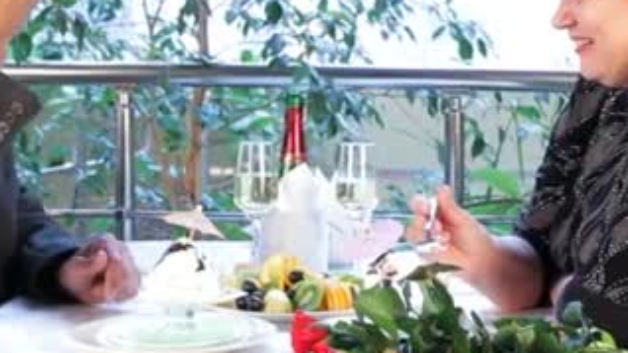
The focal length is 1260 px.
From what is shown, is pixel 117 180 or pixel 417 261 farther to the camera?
pixel 117 180

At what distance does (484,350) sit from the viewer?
113 cm

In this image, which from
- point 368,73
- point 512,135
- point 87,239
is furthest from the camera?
point 512,135

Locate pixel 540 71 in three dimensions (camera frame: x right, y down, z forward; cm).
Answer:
(51, -24, 282)

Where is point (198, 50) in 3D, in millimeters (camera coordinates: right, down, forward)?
(-320, -352, 3530)

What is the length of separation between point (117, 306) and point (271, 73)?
51.9 inches

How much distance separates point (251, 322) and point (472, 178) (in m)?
1.77

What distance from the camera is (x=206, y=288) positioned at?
4.57 feet

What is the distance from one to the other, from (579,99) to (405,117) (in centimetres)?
151

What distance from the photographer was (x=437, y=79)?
2.83 metres

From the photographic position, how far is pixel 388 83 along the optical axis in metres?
2.87

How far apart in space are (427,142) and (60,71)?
0.94 meters

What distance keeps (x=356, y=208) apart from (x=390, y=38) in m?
1.76

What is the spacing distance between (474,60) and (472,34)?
0.23 feet

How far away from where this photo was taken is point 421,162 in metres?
3.28

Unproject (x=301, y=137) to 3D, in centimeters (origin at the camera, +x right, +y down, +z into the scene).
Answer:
(-2, -6, 182)

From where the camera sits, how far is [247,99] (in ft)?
11.4

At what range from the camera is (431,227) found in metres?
1.68

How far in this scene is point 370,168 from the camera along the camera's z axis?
5.59 ft

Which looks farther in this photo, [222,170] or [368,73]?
[222,170]

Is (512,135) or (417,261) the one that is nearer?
(417,261)

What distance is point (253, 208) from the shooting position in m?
1.72

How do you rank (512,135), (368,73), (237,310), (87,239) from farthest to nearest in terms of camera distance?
1. (512,135)
2. (368,73)
3. (87,239)
4. (237,310)
